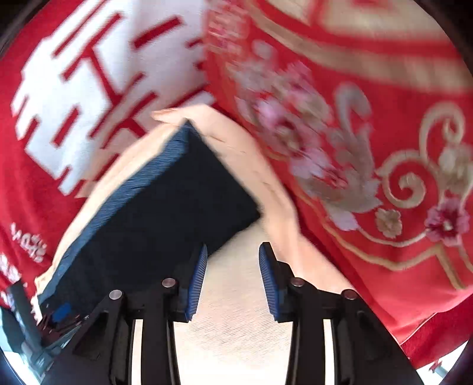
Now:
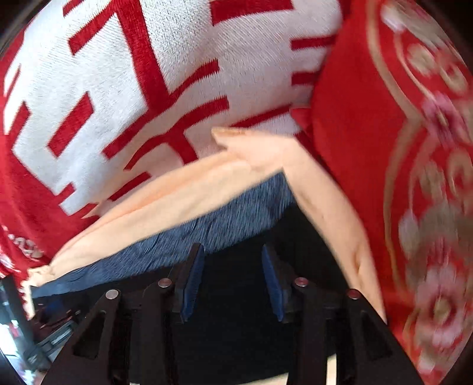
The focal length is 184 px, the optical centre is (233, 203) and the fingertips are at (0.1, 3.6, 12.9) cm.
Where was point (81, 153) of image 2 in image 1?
[74, 141]
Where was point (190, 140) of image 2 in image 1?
[139, 122]
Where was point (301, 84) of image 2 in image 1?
[205, 68]
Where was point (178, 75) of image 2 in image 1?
[123, 83]
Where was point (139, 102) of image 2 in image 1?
[105, 103]
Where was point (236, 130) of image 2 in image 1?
[168, 109]
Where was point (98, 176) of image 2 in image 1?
[86, 156]
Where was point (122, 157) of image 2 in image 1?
[100, 139]
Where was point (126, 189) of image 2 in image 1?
[104, 169]
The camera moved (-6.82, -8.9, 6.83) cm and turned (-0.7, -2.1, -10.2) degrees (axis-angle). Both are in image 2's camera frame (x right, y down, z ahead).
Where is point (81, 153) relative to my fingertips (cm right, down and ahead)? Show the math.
Match in image 1: (74, 141)
Lens distortion: too large to triangulate
Depth by eye ≈ 12.7 cm
Right of the camera ≈ -14.7 cm
Down from the camera ≈ -4.8 cm
Offset = (right, down, depth) - fingertips = (-14.7, -4.8, 12.7) - (0.1, 3.6, 12.9) = (-14.8, -8.4, -0.2) cm
If I closed now, would that point be between the fingertips? no
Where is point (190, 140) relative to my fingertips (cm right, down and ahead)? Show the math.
Match in image 1: (139, 122)
Lens distortion: too large to triangulate
Depth by eye ≈ 17.8 cm
Right of the camera ≈ -4.5 cm
Down from the camera ≈ -6.5 cm
Offset = (right, down, depth) - fingertips = (-4.5, -6.5, 17.8) - (0.1, 3.6, 12.9) = (-4.6, -10.1, 4.9) cm
If I closed now, would that point be between the fingertips? no
